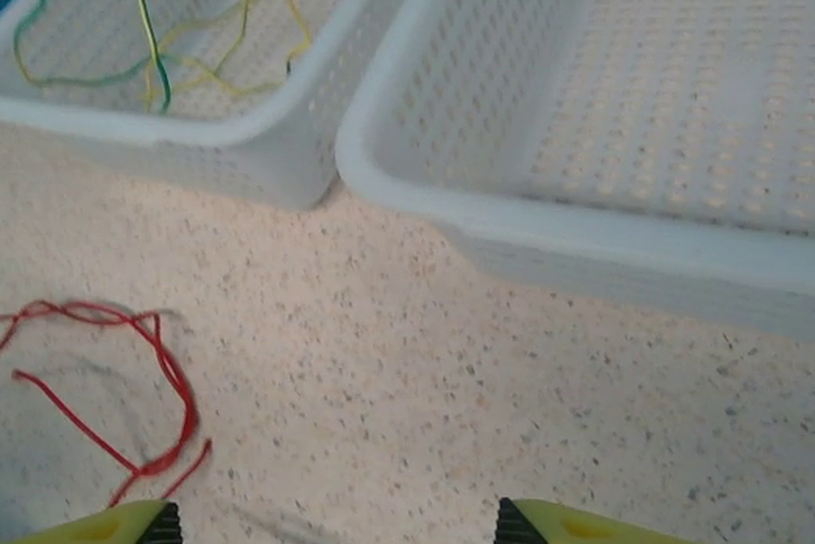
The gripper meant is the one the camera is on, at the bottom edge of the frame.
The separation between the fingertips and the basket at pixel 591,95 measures 12 in.
